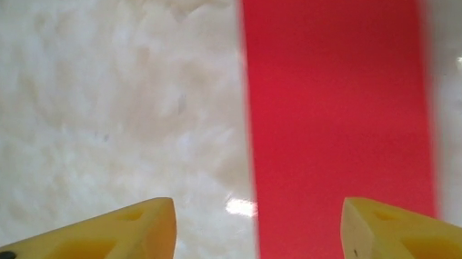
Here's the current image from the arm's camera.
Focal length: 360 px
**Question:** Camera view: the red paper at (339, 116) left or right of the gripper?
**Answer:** right

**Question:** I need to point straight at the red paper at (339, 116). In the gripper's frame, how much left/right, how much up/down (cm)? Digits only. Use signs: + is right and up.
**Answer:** (4.3, -2.7)

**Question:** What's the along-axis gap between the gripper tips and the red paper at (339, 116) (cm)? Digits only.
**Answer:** 9.2

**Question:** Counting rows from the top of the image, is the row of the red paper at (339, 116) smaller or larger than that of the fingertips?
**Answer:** smaller

